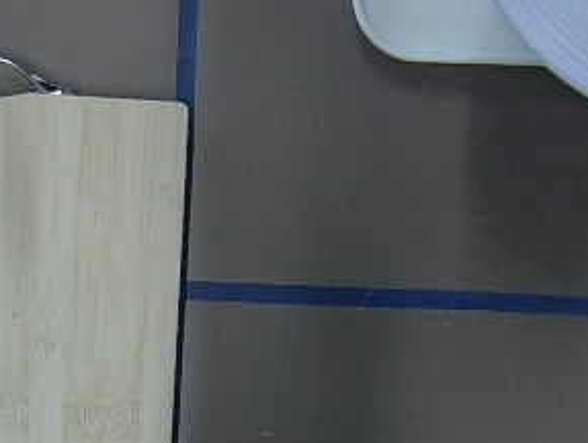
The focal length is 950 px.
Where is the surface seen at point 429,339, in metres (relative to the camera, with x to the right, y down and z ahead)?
(0.070, 0.062, 0.505)

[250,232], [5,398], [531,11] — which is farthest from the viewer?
[250,232]

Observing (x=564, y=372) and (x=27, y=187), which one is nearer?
(x=27, y=187)

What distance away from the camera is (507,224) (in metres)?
0.514

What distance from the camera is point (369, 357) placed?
50.1cm

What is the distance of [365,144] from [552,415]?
17.3 centimetres

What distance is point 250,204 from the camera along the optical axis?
498mm

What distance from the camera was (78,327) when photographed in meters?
0.470

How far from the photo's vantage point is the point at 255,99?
19.70 inches

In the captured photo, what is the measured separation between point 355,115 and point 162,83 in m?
0.101

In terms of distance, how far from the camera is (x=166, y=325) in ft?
1.562

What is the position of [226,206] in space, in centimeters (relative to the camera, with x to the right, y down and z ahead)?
(-3.5, -0.8, 49.7)

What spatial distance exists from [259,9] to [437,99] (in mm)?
103

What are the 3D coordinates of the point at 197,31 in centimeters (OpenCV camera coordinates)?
(-5.0, -9.6, 49.8)

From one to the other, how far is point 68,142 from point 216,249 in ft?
0.305

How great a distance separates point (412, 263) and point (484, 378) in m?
0.071

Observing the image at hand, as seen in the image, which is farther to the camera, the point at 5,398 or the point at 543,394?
the point at 543,394

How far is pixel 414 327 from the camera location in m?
0.505

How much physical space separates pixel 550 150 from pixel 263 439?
0.211 m

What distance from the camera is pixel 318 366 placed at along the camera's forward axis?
0.497 meters

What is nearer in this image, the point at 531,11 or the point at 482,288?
the point at 531,11

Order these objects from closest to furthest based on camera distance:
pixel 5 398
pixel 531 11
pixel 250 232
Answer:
pixel 531 11
pixel 5 398
pixel 250 232

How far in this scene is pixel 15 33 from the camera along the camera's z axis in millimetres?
485
